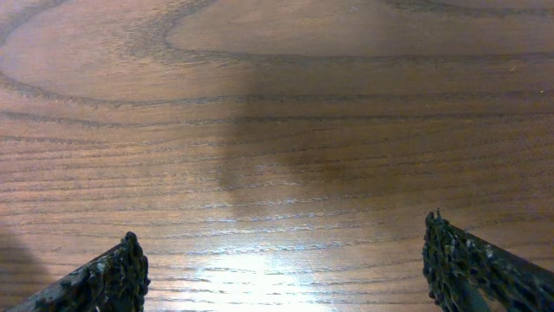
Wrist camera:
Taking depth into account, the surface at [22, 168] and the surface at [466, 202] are 245 millimetres apart.
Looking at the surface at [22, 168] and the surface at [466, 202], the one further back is the surface at [22, 168].
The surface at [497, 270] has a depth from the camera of 67 millimetres.
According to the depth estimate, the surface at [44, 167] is 164 millimetres from the camera.
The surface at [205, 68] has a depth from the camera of 154 millimetres.
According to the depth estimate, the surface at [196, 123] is 153 millimetres from the camera.
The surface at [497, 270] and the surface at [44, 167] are 213 millimetres apart.
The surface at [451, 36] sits 139 millimetres from the camera.
